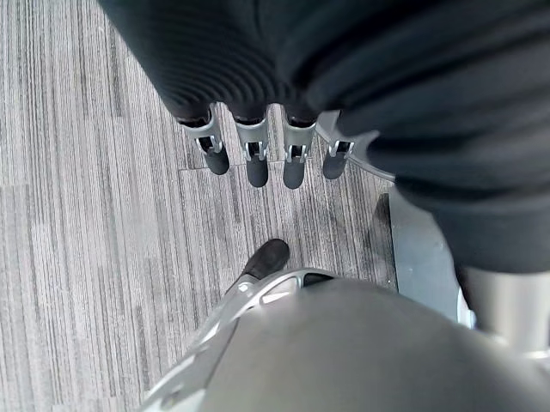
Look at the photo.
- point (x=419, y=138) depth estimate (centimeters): 7.7
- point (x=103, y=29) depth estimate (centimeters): 55.8
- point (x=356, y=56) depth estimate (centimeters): 5.9
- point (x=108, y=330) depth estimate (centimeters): 52.8
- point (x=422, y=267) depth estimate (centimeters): 48.2
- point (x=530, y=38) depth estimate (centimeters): 4.3
